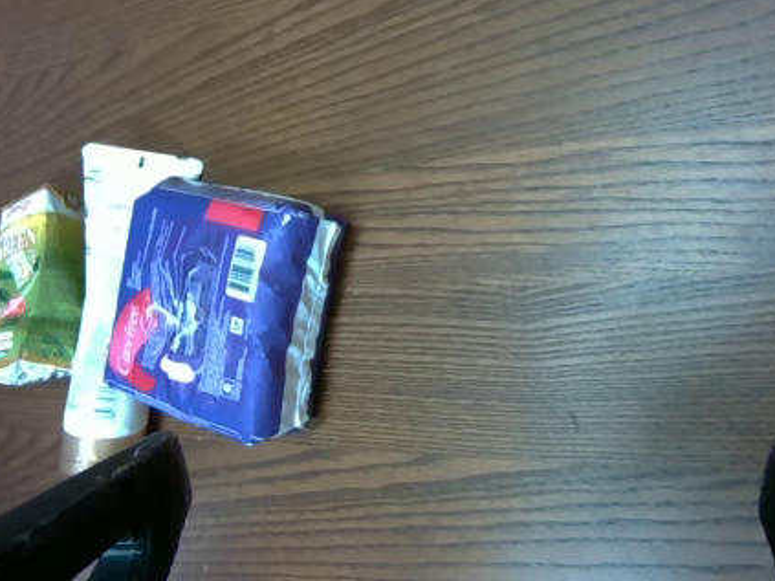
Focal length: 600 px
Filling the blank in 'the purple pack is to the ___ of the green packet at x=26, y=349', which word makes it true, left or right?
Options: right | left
right

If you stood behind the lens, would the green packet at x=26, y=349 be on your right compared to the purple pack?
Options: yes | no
no

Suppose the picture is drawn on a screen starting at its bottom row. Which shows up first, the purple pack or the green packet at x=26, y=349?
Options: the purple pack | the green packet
the green packet

